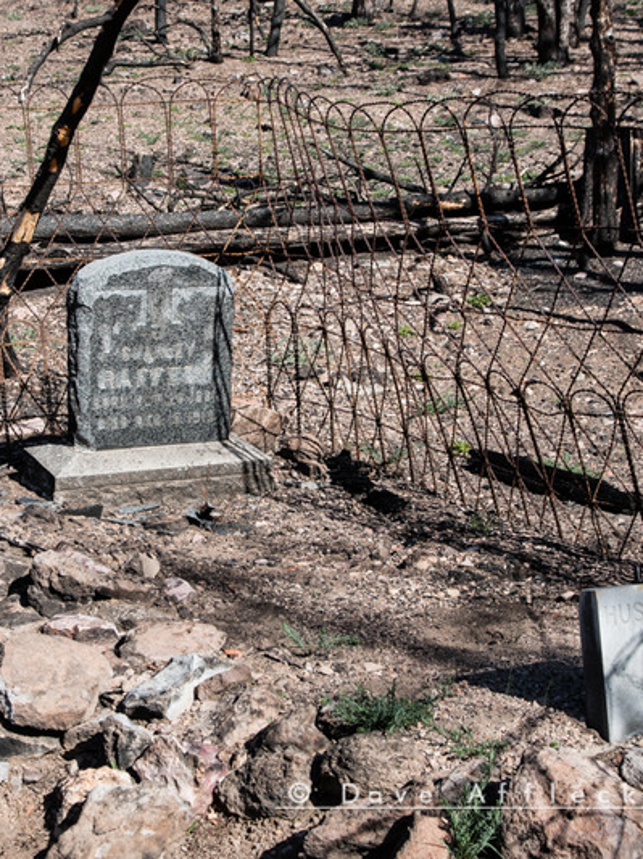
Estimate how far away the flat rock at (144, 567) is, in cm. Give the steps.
Opposite edges: (128, 559), (160, 572)
Physical span ≈ 16.1 cm
Apparent span = √((160 - 128)² + (572 - 559)²) = 35 px
Focal length ≈ 1140 px
Depth = focal length · physical span / apparent span = 1140 · 16.1 / 35 = 524.4 cm
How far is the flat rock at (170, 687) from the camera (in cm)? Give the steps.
Opposite edges: (133, 716), (216, 657)
Physical span ≈ 36.4 cm
Apparent span = √((216 - 133)² + (716 - 657)²) = 102 px
Depth = focal length · physical span / apparent span = 1140 · 36.4 / 102 = 406.8 cm
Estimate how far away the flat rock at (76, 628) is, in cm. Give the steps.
Opposite edges: (46, 621), (121, 635)
Physical span ≈ 31.6 cm
Apparent span = √((121 - 46)² + (635 - 621)²) = 76 px
Depth = focal length · physical span / apparent span = 1140 · 31.6 / 76 = 474.0 cm
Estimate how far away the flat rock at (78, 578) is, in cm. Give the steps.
Opposite edges: (37, 554), (106, 585)
Physical span ≈ 33.7 cm
Apparent span = √((106 - 37)² + (585 - 554)²) = 76 px
Depth = focal length · physical span / apparent span = 1140 · 33.7 / 76 = 505.5 cm
